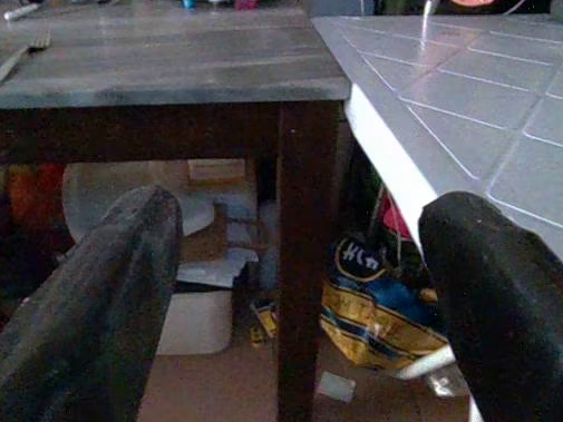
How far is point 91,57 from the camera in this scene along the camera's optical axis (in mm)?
492

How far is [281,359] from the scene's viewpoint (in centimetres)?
71.3

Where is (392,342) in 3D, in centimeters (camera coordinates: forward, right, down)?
(88.4, 21.2, 25.0)

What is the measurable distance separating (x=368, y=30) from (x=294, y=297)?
0.387 metres

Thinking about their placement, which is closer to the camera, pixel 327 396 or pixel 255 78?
pixel 255 78

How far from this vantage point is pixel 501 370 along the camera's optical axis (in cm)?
7.3

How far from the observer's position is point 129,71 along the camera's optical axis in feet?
1.492

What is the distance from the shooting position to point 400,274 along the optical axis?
37.77 inches

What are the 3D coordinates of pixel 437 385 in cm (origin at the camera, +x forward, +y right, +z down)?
(89.9, 30.0, 33.6)

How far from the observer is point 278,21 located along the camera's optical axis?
659 mm

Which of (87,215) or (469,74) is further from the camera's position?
(87,215)

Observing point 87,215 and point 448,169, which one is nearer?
point 448,169

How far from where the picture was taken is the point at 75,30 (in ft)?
1.947

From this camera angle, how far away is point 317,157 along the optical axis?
483mm

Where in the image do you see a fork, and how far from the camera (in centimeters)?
[15,58], 46.2 centimeters

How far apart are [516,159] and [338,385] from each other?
720 millimetres

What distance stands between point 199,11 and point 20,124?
1.254 ft

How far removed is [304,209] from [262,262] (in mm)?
426
